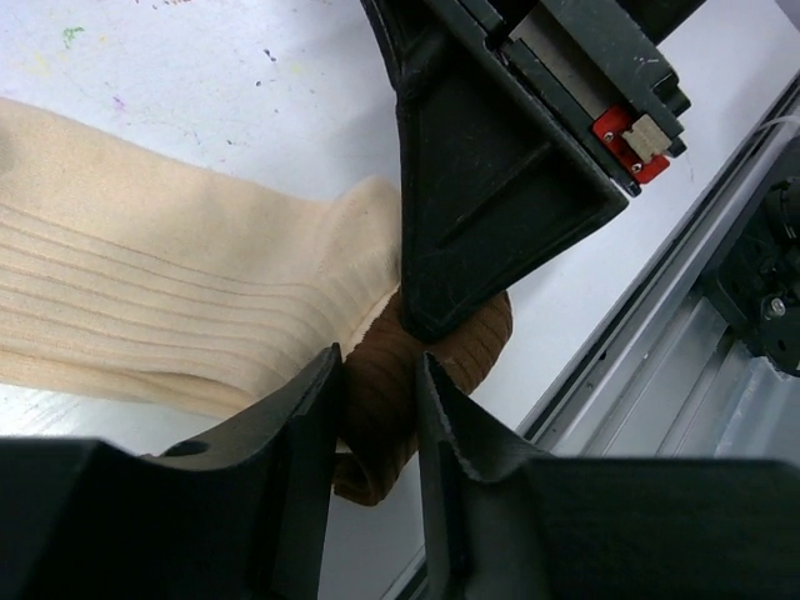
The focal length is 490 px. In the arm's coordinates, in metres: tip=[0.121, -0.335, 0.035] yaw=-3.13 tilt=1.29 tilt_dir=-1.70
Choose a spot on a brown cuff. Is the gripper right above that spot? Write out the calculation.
Brown cuff: pixel (379, 425)
Where the gripper would land: (377, 362)
Offset right in the image ≈ 0.000 m
Offset up in the image ≈ -0.019 m
Image right, in the arm's axes = (cos(yaw), sin(yaw)) = (cos(-3.13), sin(-3.13)) = (-1.000, -0.012)
Image up, in the arm's axes = (-sin(yaw), cos(yaw)) = (0.012, -1.000)
Move = offset right × image right + offset up × image up = 0.000 × (-1.000, -0.012) + (-0.019) × (0.012, -1.000) = (0.000, 0.019) m
Target = tip + move = (0.121, -0.335) + (0.000, 0.019) = (0.121, -0.316) m
Distance to move = √(0.000² + 0.019²) = 0.019 m
Lined up (within 0.02 m)? 0.019 < 0.02, so yes
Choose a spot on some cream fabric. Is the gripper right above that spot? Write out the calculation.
Cream fabric: pixel (163, 280)
Where the gripper would land: (377, 362)
Offset right in the image ≈ -0.065 m
Offset up in the image ≈ 0.027 m
Image right, in the arm's axes = (cos(yaw), sin(yaw)) = (cos(-3.13), sin(-3.13)) = (-1.000, -0.012)
Image up, in the arm's axes = (-sin(yaw), cos(yaw)) = (0.012, -1.000)
Move = offset right × image right + offset up × image up = -0.065 × (-1.000, -0.012) + 0.027 × (0.012, -1.000) = (0.065, -0.026) m
Target = tip + move = (0.121, -0.335) + (0.065, -0.026) = (0.186, -0.361) m
Distance to move = √(0.065² + (-0.026)²) = 0.070 m
Lined up (within 0.02 m)? 0.070 ≥ 0.02, so no
